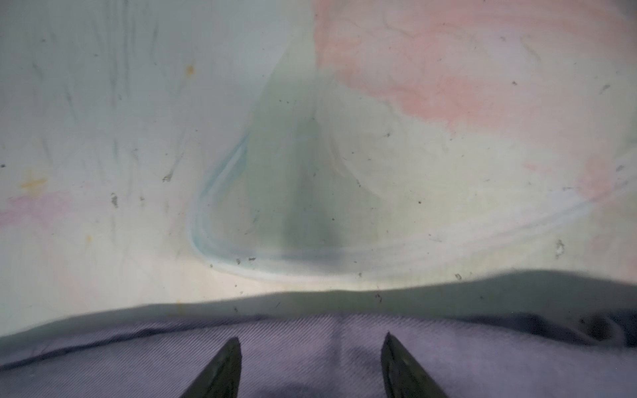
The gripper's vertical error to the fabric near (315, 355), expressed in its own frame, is 3.6 centimeters down.
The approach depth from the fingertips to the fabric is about 1.8 centimeters.
